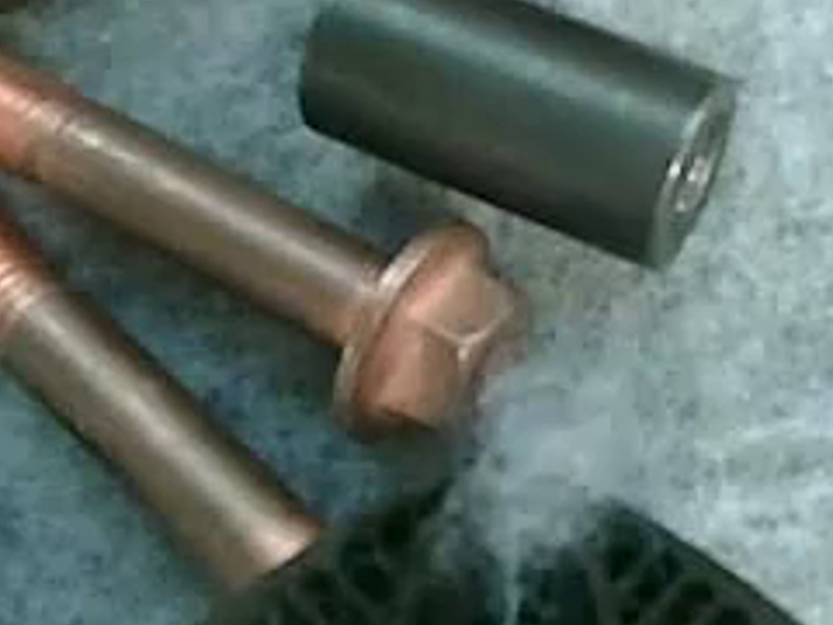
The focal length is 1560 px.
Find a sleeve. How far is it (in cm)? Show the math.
Pixel: (515, 105)
Endpoints: (475, 196), (550, 9)
Span in the image = √((550 − 475)² + (196 − 9)²) = 201 px
Real span ≈ 1.6 cm
Depth = focal length × real span ÷ span in the image = 1560 × 1.6 ÷ 201 = 12.4 cm
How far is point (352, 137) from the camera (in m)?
0.131
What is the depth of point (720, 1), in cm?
14.2
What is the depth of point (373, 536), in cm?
11.6
